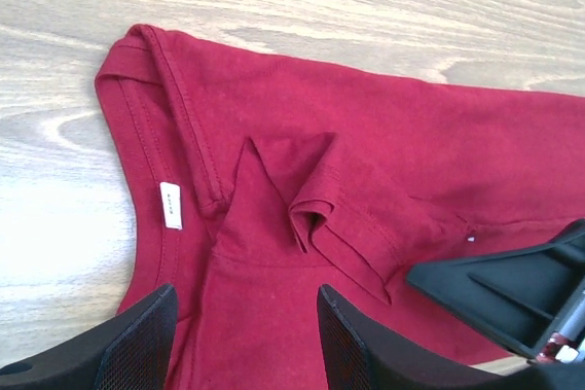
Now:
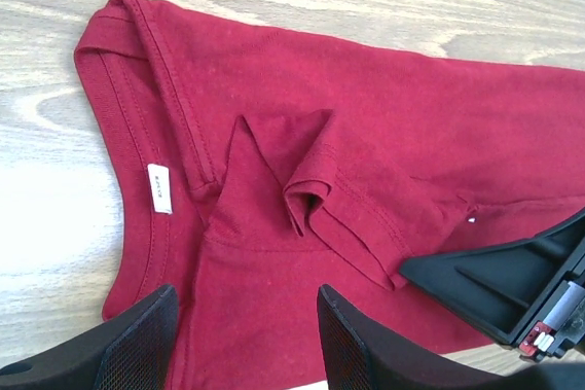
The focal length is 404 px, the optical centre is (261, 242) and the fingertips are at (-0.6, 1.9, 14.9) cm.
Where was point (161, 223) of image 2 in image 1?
[172, 238]
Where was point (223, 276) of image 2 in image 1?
[229, 289]
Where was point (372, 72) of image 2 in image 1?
[374, 97]
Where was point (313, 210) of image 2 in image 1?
[316, 228]
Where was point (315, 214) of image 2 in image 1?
[318, 231]
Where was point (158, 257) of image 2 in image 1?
[168, 271]
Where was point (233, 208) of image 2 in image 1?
[240, 225]
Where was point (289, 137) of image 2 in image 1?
[294, 158]
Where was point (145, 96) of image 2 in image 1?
[159, 119]
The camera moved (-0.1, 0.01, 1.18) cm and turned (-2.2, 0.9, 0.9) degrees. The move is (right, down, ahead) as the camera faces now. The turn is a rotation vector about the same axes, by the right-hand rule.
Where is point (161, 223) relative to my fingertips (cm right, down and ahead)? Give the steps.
Same point in image 1: (172, 238)
Lens distortion: small
Without the rotation = (172, 238) rotated by (2.2, -0.9, -0.9) degrees = (165, 224)
Parallax in x = 165 − 161 = 4 px, too small to triangulate
Depth ≈ 23.1 cm
Right of the camera = (x − centre x) × depth / focal length = (161 − 261) × 23.1 / 404 = -5.7 cm
Down from the camera = (y − centre y) × depth / focal length = (223 − 242) × 23.1 / 404 = -1.1 cm
Offset = (right, down, depth) − fingertips = (-5.7, -1.1, 23.1) − (-0.6, 1.9, 14.9) = (-5.1, -3.0, 8.2) cm
Is that point where the fingertips would close? no
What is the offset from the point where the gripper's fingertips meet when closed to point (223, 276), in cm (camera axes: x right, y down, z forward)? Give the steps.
Same point in image 1: (229, 289)
Lens distortion: small
Without the rotation = (229, 289) rotated by (2.2, -0.9, -0.9) degrees = (223, 274)
Parallax in y = 274 − 276 = -2 px, too small to triangulate
Depth ≈ 24.1 cm
Right of the camera = (x − centre x) × depth / focal length = (223 − 261) × 24.1 / 404 = -2.3 cm
Down from the camera = (y − centre y) × depth / focal length = (276 − 242) × 24.1 / 404 = 2.0 cm
Offset = (right, down, depth) − fingertips = (-2.3, 2.0, 24.1) − (-0.6, 1.9, 14.9) = (-1.7, 0.1, 9.2) cm
Is that point where the fingertips would close? no
